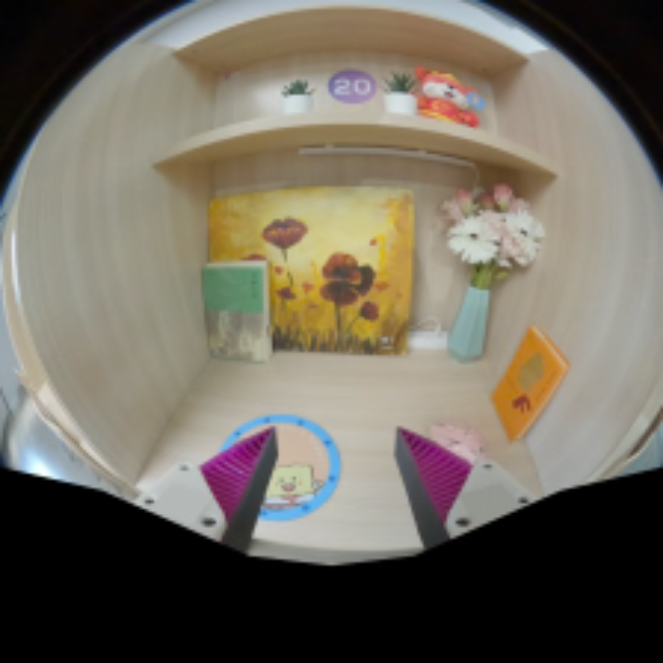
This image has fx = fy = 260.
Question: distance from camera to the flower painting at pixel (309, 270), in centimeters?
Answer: ~58.1 centimeters

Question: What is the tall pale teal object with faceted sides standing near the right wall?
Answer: It is a vase holding a bunch of flowers.

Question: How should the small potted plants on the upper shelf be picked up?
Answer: Grip each one gently by its white pot rather than by its leaves, and keep it upright.

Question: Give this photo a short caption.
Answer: Gripper facing a decorated wooden desk nook

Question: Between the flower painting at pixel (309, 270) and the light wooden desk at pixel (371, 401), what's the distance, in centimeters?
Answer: ~31.8 centimeters

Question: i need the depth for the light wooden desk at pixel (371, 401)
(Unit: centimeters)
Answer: ~51.5 centimeters

